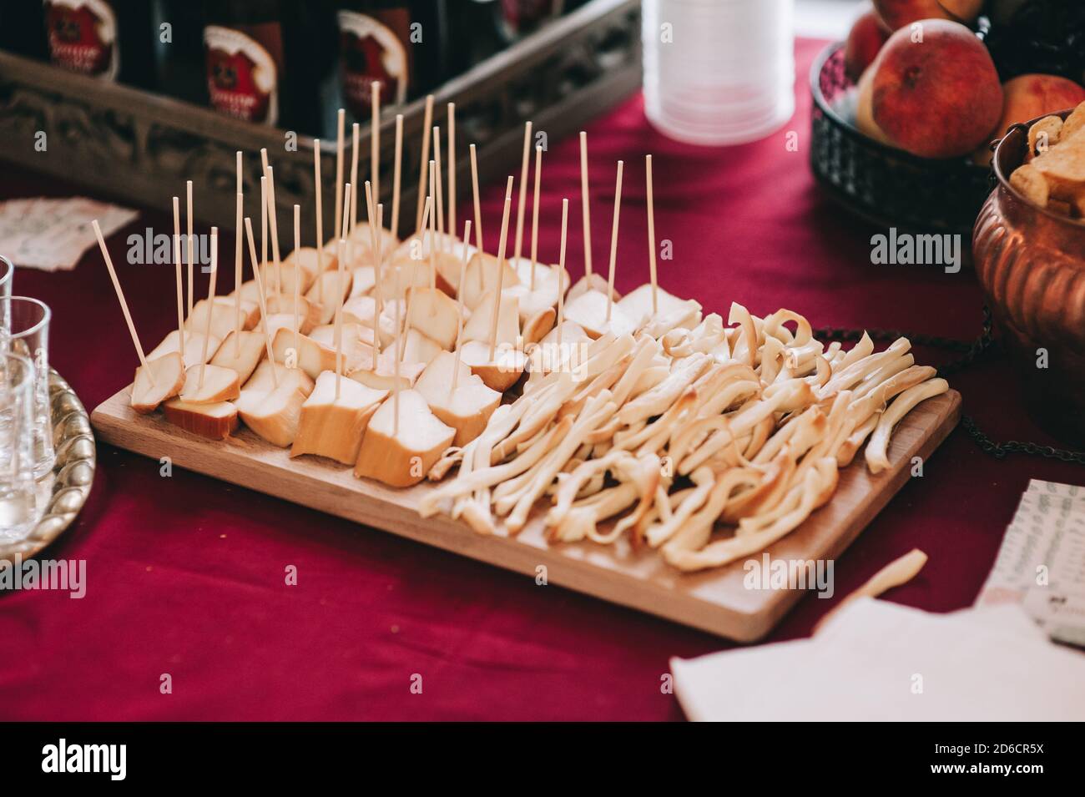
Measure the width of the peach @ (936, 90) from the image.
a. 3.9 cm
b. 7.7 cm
b

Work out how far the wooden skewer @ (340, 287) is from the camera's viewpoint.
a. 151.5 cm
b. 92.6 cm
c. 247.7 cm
b

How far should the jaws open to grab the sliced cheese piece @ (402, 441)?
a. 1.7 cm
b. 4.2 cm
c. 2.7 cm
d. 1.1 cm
b

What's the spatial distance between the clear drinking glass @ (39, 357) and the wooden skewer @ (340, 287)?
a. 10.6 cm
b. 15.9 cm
b

